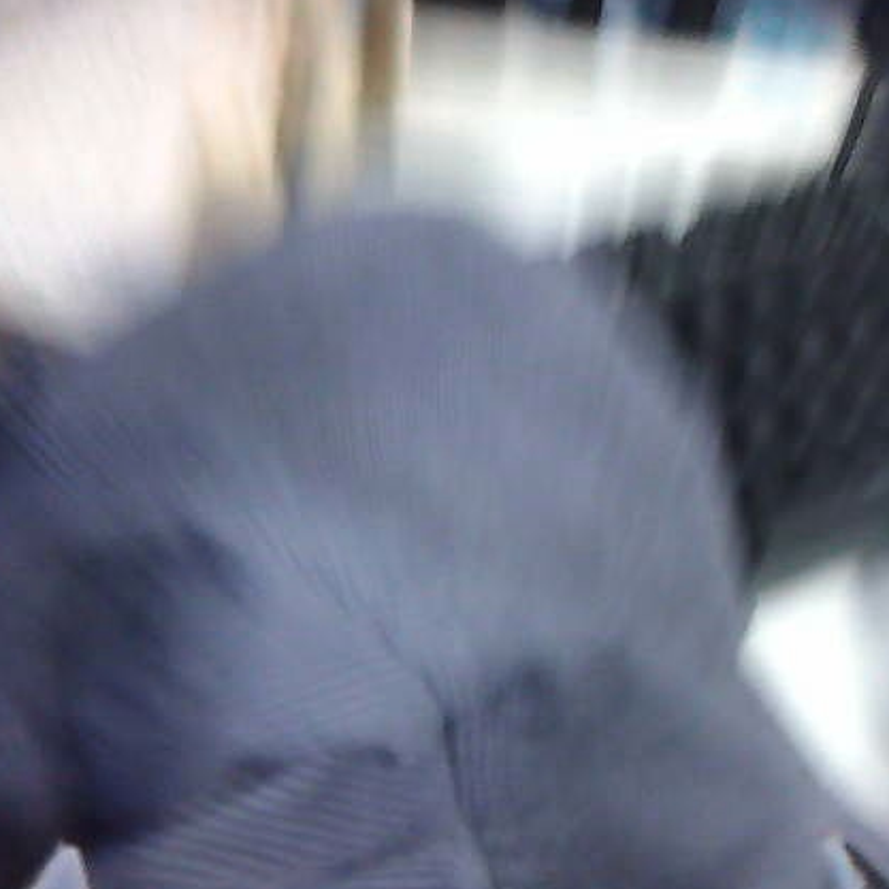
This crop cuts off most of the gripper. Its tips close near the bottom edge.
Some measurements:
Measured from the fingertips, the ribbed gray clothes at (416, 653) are 44 mm away.
